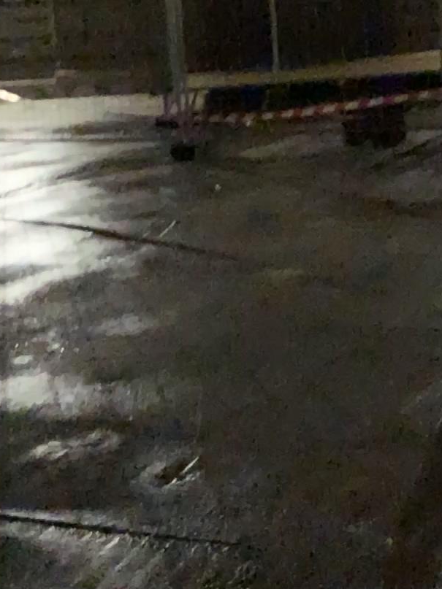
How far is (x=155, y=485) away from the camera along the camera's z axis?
133 inches

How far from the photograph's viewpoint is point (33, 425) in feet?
12.9

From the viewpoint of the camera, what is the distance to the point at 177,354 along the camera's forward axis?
4618 millimetres

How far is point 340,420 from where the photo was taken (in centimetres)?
381

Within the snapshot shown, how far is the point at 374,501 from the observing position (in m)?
3.22
